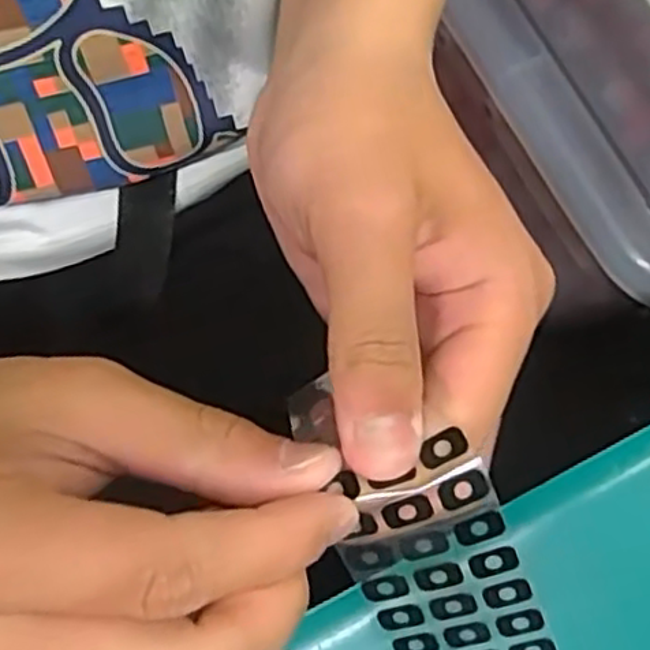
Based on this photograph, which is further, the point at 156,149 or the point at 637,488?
the point at 156,149

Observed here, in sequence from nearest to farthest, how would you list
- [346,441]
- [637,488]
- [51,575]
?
[51,575] → [346,441] → [637,488]

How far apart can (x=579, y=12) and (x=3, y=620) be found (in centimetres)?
57.2

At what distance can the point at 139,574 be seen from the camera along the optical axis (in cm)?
15.7

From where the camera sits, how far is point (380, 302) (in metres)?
0.191

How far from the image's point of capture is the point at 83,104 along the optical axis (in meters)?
0.326

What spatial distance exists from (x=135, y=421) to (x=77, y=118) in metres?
0.178

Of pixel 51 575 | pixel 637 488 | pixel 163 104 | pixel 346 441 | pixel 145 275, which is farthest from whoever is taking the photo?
pixel 145 275

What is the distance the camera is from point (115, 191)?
35.5 centimetres

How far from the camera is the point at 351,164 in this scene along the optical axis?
0.192 m

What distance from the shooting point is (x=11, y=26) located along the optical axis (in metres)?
0.299

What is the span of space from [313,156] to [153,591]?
0.101m

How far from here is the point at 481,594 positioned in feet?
0.664

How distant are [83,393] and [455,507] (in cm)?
8.8

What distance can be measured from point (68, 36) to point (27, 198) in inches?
2.78

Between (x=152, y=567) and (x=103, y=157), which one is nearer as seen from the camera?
(x=152, y=567)

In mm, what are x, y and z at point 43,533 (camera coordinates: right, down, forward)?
(-53, 39, 157)

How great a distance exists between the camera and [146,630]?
0.528 ft

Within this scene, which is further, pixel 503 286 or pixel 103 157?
pixel 103 157

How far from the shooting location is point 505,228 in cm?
20.8

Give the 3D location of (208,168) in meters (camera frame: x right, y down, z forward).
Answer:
(-0.050, -0.067, 0.364)

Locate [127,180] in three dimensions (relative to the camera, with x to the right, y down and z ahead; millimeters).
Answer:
(-80, -58, 346)

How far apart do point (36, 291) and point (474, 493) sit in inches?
9.65
